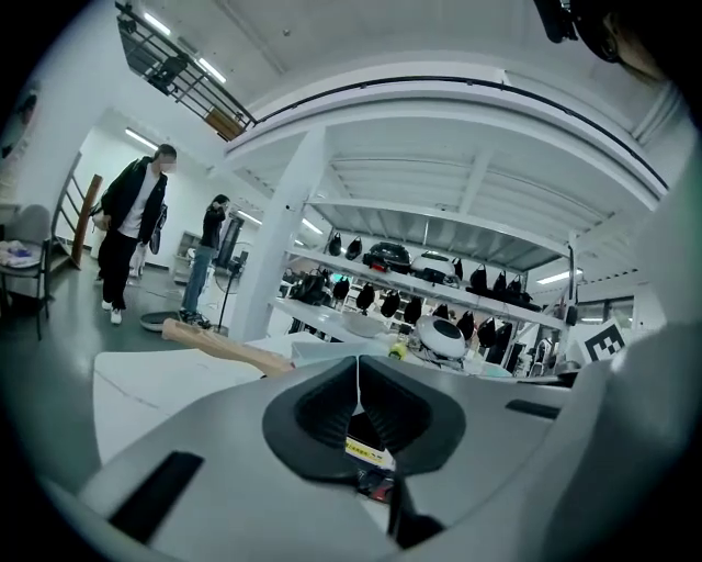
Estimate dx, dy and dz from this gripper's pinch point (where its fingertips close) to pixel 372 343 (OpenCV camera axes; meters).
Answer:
(0.110, 0.330, 0.845)

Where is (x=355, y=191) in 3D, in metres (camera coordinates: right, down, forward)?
(0.057, -1.547, 2.718)

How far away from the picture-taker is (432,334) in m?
0.872

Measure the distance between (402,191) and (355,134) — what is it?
1.244m

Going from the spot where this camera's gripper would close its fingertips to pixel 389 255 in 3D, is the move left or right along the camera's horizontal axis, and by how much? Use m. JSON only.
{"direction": "right", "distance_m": 0.222}

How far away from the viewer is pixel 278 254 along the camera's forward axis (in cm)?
124.1

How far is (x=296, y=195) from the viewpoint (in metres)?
1.250

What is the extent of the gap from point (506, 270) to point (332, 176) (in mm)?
2591

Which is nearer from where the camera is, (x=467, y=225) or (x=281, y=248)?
(x=467, y=225)

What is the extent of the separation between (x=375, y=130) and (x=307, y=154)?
0.656 m

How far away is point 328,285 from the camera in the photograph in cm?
170.1

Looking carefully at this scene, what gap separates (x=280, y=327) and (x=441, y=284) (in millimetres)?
2442

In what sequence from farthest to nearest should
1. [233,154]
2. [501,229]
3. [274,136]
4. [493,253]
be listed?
[233,154] > [274,136] > [493,253] > [501,229]

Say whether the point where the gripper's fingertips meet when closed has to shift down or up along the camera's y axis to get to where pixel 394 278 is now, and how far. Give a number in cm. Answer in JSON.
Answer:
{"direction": "up", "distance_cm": 5.9}

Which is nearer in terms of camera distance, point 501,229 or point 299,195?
point 501,229

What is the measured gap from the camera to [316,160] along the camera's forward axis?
1.331m

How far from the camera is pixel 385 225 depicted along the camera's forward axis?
53.00 inches

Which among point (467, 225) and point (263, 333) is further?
point (263, 333)

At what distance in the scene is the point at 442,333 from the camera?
85.4 centimetres

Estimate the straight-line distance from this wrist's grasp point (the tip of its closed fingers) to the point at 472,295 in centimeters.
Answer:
89.3

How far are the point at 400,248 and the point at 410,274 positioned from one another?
0.671ft

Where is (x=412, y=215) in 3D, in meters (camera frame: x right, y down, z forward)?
(0.394, -0.416, 1.010)

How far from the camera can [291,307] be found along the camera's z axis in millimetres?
1187

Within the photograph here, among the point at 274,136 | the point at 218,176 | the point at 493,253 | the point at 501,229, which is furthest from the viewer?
the point at 218,176

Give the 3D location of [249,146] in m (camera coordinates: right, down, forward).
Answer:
(-1.529, -1.972, 1.829)

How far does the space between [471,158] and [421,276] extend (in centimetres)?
158.7

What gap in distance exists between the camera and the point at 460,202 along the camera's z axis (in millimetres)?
2031
